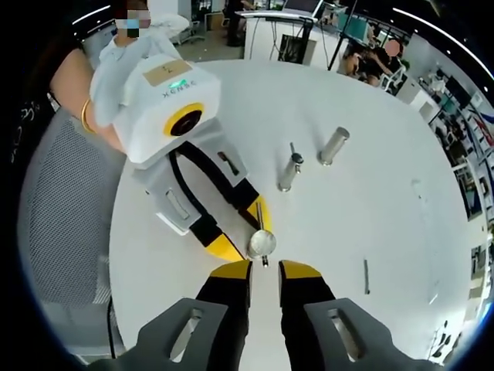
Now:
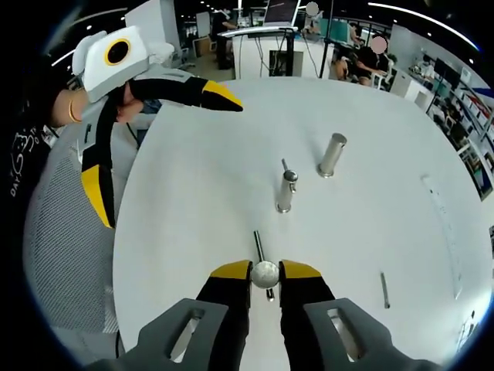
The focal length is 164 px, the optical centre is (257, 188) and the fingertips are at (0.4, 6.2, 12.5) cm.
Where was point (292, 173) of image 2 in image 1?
[299, 156]
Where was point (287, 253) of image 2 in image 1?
[283, 228]
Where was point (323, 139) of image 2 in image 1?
[326, 130]
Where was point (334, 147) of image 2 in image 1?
[337, 139]
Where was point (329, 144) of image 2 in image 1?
[333, 136]
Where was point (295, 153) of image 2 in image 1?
[299, 138]
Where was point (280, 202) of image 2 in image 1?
[281, 181]
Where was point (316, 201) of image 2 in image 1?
[314, 185]
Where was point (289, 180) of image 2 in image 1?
[296, 162]
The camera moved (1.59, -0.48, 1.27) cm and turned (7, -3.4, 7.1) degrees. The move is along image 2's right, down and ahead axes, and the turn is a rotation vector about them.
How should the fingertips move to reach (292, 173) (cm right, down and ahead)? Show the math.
In image 1: (299, 156)
Lens distortion: small
Without the rotation = (299, 156) rotated by (-7, 3.4, -7.1) degrees = (306, 171)
Parallax in x = 306 − 292 = 14 px
Pixels from centre = 306 − 257 = 49 px
Depth = (focal length × move right − pixels from centre × move ahead) / parallax = (164 × 1.59 − 49 × 1.27) / 14 = (260.76 − 62.23) / 14 = 198.53 / 14 = 14.2 cm
Right of the camera ≈ 3.2 cm
Down from the camera ≈ -1.3 cm
Offset = (right, down, depth) − fingertips = (3.2, -1.3, 14.2) − (0.4, 6.2, 12.5) = (2.8, -7.5, 1.7) cm
Between the fingers? no
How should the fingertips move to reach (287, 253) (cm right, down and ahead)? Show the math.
In image 1: (283, 228)
Lens distortion: too large to triangulate
Estimated depth ≈ 16.4 cm
Right of the camera ≈ 3.3 cm
Down from the camera ≈ 6.9 cm
Offset = (right, down, depth) − fingertips = (3.3, 6.9, 16.4) − (0.4, 6.2, 12.5) = (2.9, 0.7, 3.9) cm
Between the fingers? no
